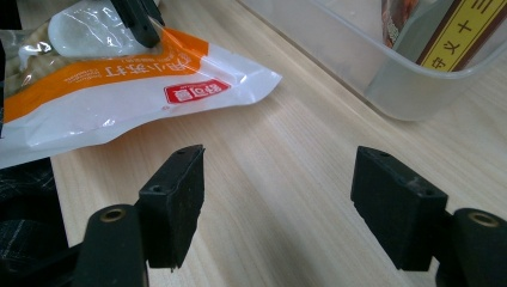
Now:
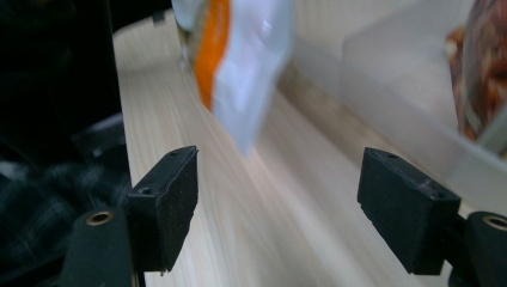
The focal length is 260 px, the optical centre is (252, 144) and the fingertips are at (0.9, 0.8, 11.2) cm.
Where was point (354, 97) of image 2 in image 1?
[287, 17]
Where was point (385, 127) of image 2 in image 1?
[317, 49]
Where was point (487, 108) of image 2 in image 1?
[404, 14]
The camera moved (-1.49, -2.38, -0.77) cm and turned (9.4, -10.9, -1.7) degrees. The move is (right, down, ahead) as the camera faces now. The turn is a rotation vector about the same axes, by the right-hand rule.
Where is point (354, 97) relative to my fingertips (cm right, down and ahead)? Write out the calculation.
In image 1: (287, 17)
Lens distortion: small
Corrected for the turn = (287, 17) rotated by (-9.4, 10.9, 1.7) degrees = (339, 64)
Shift in y = 64 - 97 = -33 px
Pixels from centre = 64 - 144 = -80 px
Depth = (focal length * move down - pixels from centre * move ahead) / shift = (260 * (-2.38) - (-80) * (-0.77)) / (-33) = (-618.8 - 61.6) / (-33) = -680.4 / (-33) = 20.6 cm
Right of the camera = (x - centre x) * depth / focal length = (354 - 252) * 20.6 / 260 = 8.1 cm
Down from the camera = (y - centre y) * depth / focal length = (97 - 144) * 20.6 / 260 = -3.7 cm
Offset = (right, down, depth) - fingertips = (8.1, -3.7, 20.6) - (0.9, 0.8, 11.2) = (7.2, -4.5, 9.4) cm
Between the fingers? no
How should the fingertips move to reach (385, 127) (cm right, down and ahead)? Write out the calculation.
In image 1: (317, 49)
Lens distortion: small
Corrected for the turn = (317, 49) rotated by (-9.4, 10.9, 1.7) degrees = (371, 93)
Shift in y = 93 - 127 = -34 px
Pixels from centre = 93 - 144 = -51 px
Depth = (focal length * move down - pixels from centre * move ahead) / shift = (260 * (-2.38) - (-51) * (-0.77)) / (-34) = (-618.8 - 39.27) / (-34) = -658.07 / (-34) = 19.4 cm
Right of the camera = (x - centre x) * depth / focal length = (385 - 252) * 19.4 / 260 = 9.9 cm
Down from the camera = (y - centre y) * depth / focal length = (127 - 144) * 19.4 / 260 = -1.3 cm
Offset = (right, down, depth) - fingertips = (9.9, -1.3, 19.4) - (0.9, 0.8, 11.2) = (9.0, -2.1, 8.2) cm
Between the fingers? no
